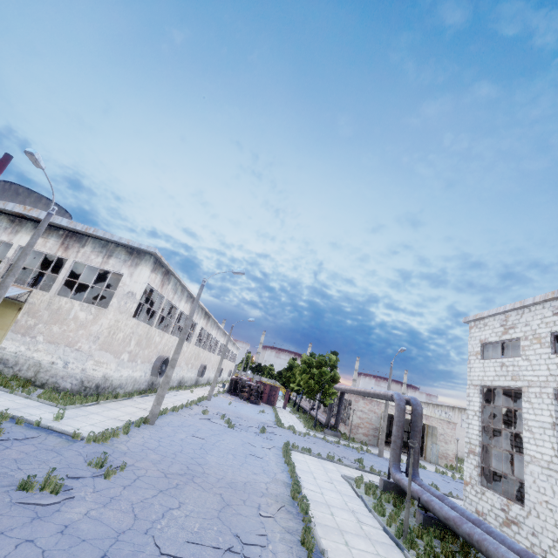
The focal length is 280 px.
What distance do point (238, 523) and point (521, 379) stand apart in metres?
14.7

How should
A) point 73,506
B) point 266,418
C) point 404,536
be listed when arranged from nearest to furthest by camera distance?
point 73,506 < point 404,536 < point 266,418

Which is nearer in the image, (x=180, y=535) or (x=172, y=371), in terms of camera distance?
(x=180, y=535)

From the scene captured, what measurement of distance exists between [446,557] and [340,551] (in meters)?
4.58

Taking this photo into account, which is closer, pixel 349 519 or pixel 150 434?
pixel 349 519

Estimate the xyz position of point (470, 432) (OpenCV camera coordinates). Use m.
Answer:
(11.20, 9.01, 16.33)

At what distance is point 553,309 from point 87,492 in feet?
64.5

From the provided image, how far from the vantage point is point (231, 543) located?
7117 millimetres

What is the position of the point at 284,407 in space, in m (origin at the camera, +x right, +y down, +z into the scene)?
(0.92, 20.99, 45.53)

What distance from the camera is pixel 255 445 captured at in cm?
1764

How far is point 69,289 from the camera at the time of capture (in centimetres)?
3719

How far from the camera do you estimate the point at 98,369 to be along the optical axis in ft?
56.1

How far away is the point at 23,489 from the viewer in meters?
6.84

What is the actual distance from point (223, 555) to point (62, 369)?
15849mm

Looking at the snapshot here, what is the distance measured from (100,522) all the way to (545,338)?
726 inches

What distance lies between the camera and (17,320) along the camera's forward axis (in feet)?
58.4

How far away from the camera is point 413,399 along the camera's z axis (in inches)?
669

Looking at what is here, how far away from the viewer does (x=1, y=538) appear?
5301 mm

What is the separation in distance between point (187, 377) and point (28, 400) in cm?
2398

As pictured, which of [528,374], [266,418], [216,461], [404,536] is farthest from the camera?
[266,418]

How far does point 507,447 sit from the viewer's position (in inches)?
641

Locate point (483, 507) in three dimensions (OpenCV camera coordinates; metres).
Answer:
(10.40, 11.64, 14.19)

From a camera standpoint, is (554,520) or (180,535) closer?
(180,535)
